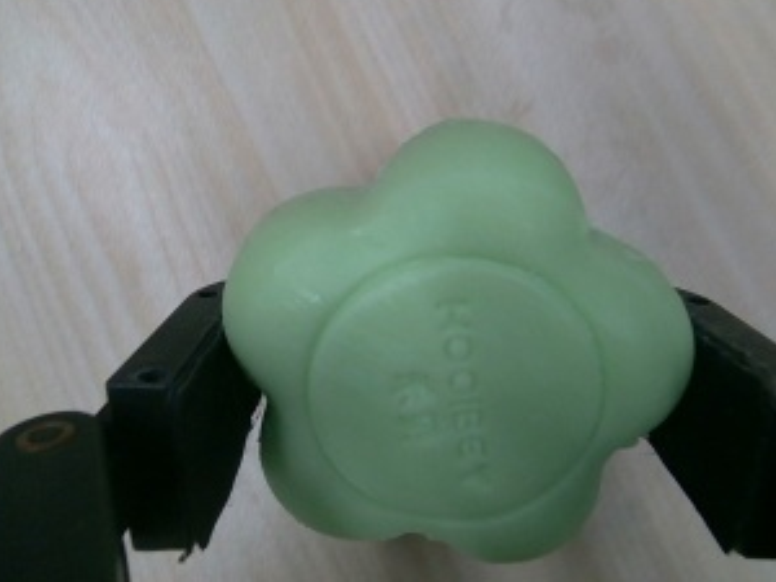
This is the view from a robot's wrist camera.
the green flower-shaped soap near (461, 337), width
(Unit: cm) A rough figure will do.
6 cm.

